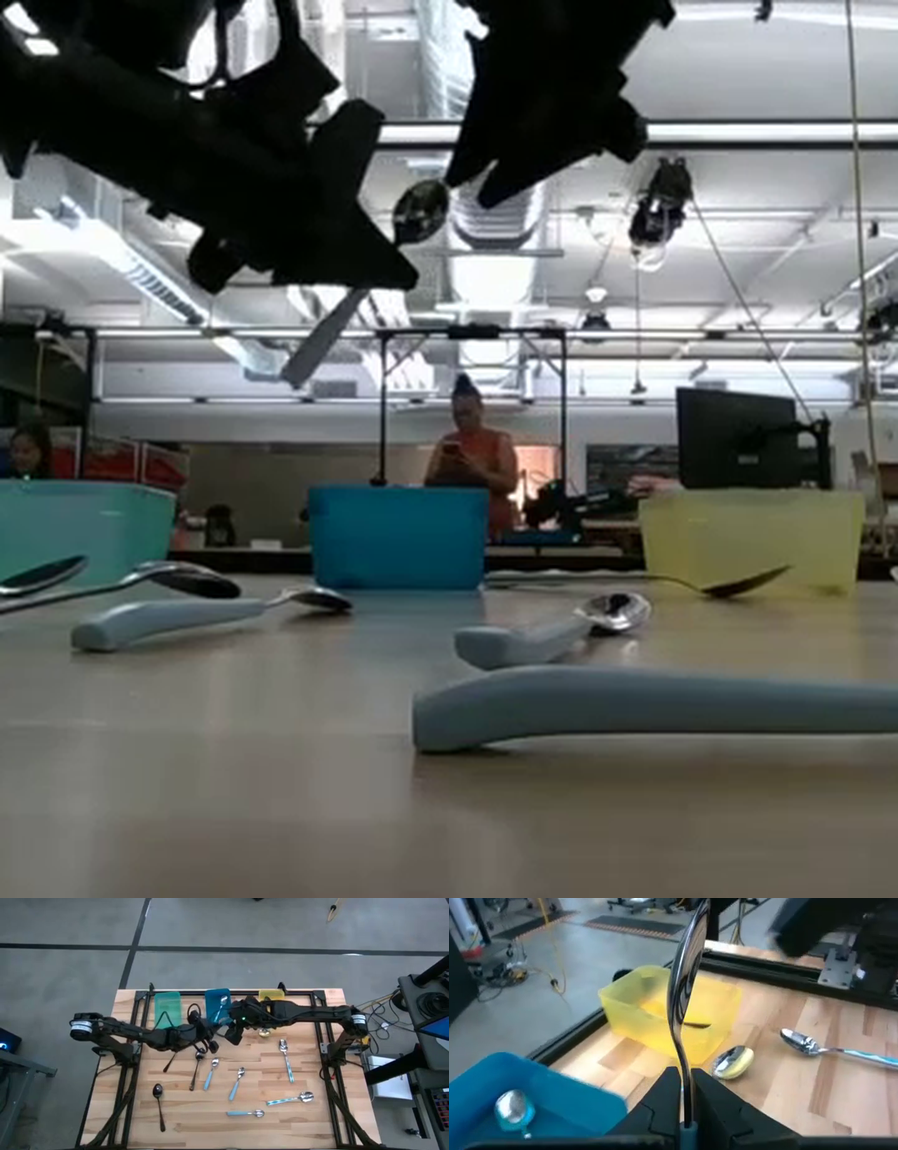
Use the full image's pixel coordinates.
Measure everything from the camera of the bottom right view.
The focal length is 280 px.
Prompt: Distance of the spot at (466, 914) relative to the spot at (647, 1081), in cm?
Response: 355.9 centimeters

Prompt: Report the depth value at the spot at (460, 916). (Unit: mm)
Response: 2824 millimeters

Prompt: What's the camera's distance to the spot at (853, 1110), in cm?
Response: 31.2 centimeters

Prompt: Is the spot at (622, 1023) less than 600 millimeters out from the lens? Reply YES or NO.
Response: YES

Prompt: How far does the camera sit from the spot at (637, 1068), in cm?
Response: 37.2 centimeters

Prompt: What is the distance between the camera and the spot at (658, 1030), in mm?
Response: 373 millimeters

